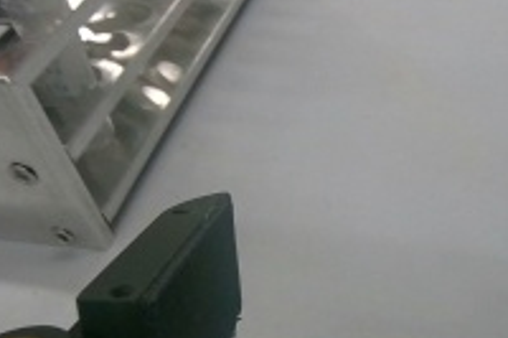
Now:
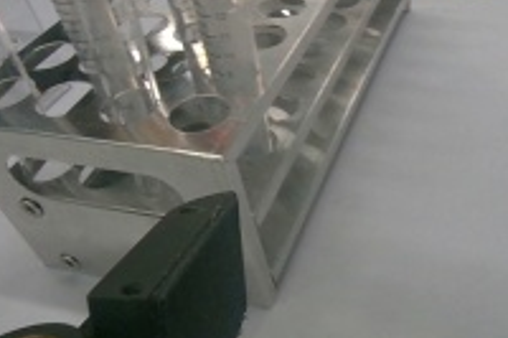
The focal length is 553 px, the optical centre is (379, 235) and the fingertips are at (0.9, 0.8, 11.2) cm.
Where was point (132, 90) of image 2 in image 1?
out of view
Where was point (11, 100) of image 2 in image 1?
out of view
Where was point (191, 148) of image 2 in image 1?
out of view
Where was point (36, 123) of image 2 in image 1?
out of view
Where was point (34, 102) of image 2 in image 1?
out of view
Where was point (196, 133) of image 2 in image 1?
out of view
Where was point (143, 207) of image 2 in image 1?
out of view
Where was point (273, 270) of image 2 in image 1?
[104, 210]
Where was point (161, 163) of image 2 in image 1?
out of view
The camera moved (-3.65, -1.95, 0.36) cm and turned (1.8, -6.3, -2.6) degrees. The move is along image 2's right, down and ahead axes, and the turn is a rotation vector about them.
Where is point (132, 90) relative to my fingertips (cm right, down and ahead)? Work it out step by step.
Match in image 1: out of view, so can't triangulate
Depth ≈ 17.6 cm
Right of the camera = (x - centre x) * depth / focal length = (132 - 379) * 17.6 / 553 = -7.9 cm
Down from the camera = (y - centre y) * depth / focal length = (90 - 235) * 17.6 / 553 = -4.6 cm
From the fingertips = (right, down, depth) - fingertips = (-7.9, -4.6, 17.6) - (0.9, 0.8, 11.2) = (-8.8, -5.4, 6.4) cm
Between the fingers? no
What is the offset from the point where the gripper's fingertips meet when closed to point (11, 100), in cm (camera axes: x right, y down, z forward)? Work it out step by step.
Match in image 1: out of view, so can't triangulate
Depth ≈ 17.7 cm
Right of the camera = (x - centre x) * depth / focal length = (11 - 379) * 17.7 / 553 = -11.8 cm
Down from the camera = (y - centre y) * depth / focal length = (100 - 235) * 17.7 / 553 = -4.3 cm
From the fingertips = (right, down, depth) - fingertips = (-11.8, -4.3, 17.7) - (0.9, 0.8, 11.2) = (-12.7, -5.1, 6.5) cm
Between the fingers? no
